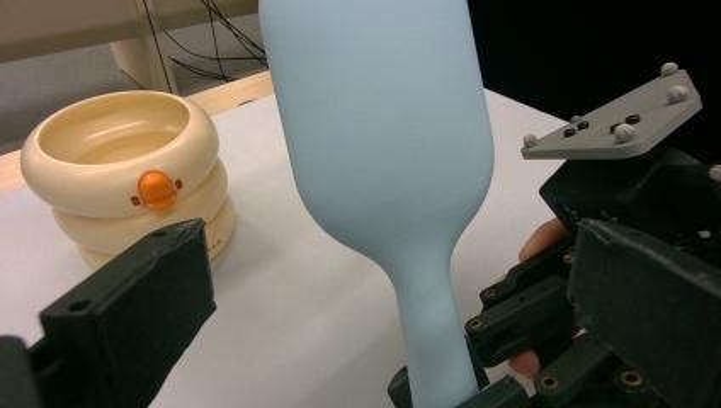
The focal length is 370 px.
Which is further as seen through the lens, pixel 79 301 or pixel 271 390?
pixel 271 390

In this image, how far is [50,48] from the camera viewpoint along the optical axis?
1.300m

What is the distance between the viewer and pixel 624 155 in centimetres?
11.9

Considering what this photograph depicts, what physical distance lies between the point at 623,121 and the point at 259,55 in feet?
7.523

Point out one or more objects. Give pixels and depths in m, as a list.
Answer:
- brush [383,153]: 0.120 m
- cup [128,169]: 0.189 m

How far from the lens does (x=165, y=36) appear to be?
222.1 centimetres

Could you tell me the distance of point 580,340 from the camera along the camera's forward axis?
0.410 ft

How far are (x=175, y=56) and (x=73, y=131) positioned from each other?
217.2 cm

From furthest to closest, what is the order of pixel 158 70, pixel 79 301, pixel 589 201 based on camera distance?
pixel 158 70
pixel 589 201
pixel 79 301

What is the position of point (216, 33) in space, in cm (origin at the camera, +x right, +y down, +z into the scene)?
(-92.1, -109.7, 234.8)

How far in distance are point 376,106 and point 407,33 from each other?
0.078 ft

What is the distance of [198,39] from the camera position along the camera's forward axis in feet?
7.426

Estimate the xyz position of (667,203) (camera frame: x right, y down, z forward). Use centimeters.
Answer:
(10.6, 0.0, 12.7)

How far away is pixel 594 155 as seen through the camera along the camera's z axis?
0.128m

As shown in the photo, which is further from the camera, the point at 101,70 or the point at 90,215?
the point at 101,70

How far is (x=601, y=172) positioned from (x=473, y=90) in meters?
0.061

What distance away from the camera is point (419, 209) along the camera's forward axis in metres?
0.127

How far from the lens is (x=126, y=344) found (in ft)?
0.202
